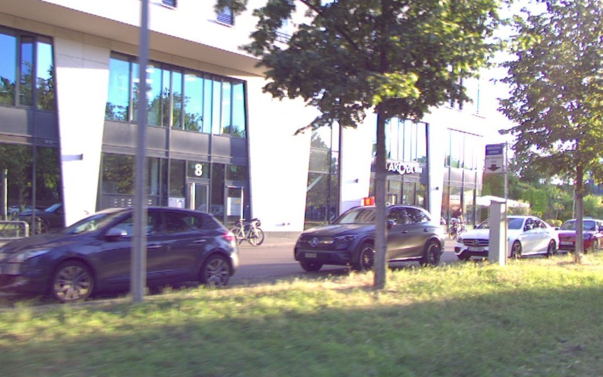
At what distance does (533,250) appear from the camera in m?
18.5

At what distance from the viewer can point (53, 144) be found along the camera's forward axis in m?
18.3

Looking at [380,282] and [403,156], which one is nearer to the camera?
[380,282]

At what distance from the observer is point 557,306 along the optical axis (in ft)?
27.9

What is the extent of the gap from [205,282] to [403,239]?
6.93 m

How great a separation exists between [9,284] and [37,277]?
0.44 meters

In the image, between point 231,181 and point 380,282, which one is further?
point 231,181

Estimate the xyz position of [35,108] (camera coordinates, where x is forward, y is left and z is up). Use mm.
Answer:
(17908, 9076, 2634)

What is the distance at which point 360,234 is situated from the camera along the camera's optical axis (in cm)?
1243

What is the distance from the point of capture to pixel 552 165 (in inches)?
691

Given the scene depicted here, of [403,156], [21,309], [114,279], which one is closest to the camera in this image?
[21,309]

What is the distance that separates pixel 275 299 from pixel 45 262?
3279mm

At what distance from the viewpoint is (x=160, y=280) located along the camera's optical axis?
8.59 m

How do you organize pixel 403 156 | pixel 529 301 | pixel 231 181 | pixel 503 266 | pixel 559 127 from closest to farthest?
pixel 529 301 < pixel 503 266 < pixel 559 127 < pixel 231 181 < pixel 403 156

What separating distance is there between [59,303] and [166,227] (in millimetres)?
2423

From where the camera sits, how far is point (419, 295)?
8867mm

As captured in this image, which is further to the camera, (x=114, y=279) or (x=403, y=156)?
(x=403, y=156)

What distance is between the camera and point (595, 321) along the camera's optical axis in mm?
7533

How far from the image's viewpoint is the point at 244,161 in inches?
975

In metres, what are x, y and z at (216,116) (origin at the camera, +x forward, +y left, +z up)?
(23.65, 3.71, 2.99)

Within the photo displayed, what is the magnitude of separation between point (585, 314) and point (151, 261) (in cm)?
628

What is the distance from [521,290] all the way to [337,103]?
176 inches

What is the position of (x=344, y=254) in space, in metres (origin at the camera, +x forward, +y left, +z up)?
(12.29, -0.93, -1.42)
